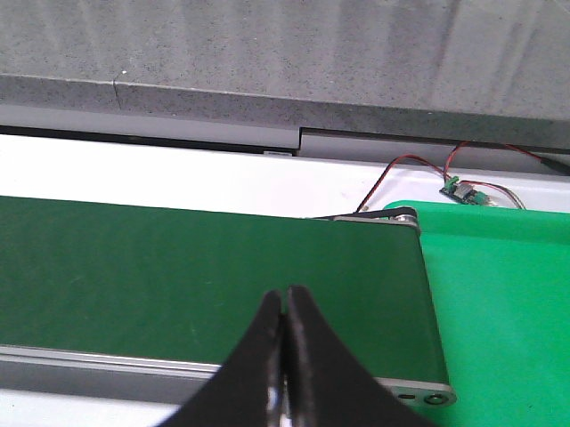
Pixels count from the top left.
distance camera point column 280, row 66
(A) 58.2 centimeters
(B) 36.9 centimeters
A
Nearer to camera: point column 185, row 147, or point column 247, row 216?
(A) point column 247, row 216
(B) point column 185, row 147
A
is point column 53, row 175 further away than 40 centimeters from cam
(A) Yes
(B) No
A
